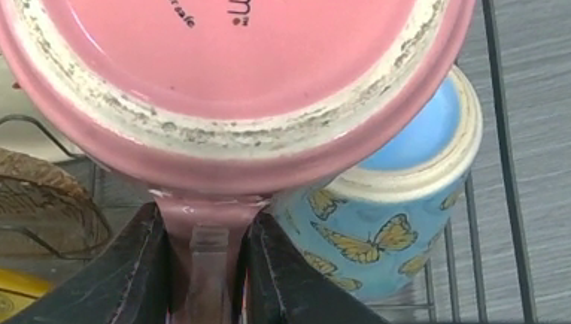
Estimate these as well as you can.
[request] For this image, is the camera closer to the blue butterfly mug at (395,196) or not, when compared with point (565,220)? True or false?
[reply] true
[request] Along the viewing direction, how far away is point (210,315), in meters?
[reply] Somewhere near 0.131 meters.
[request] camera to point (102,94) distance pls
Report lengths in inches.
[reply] 3.8 inches.
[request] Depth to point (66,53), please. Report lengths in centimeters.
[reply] Looks like 9.6 centimeters.
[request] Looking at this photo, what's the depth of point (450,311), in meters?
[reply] It's 0.379 meters away.
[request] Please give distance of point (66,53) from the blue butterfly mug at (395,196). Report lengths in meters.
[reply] About 0.173 meters, straight-line.
